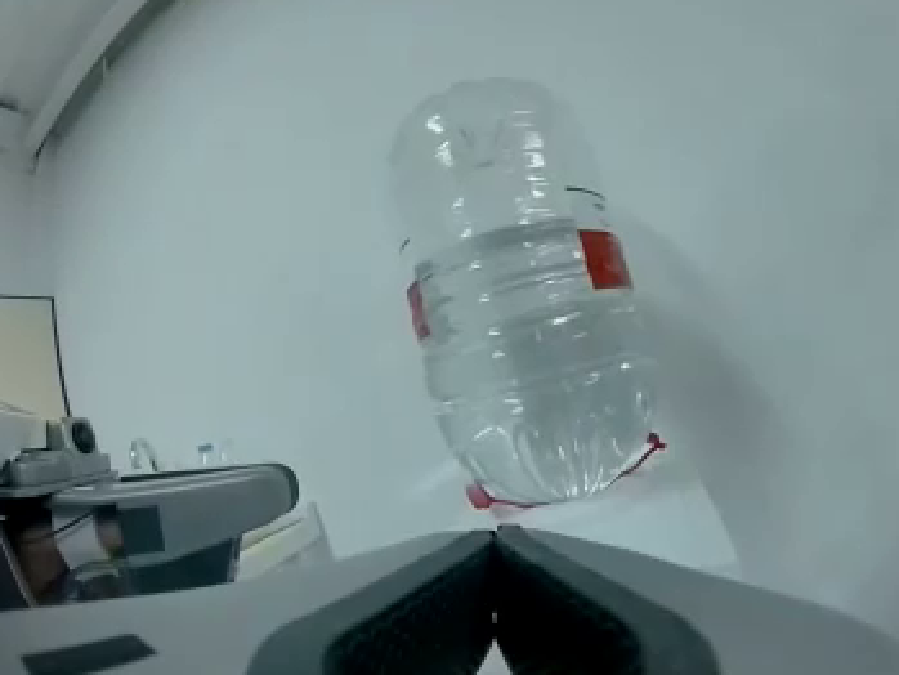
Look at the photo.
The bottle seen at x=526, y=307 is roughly 213 millimetres across.
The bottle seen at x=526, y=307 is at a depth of 334 millimetres.
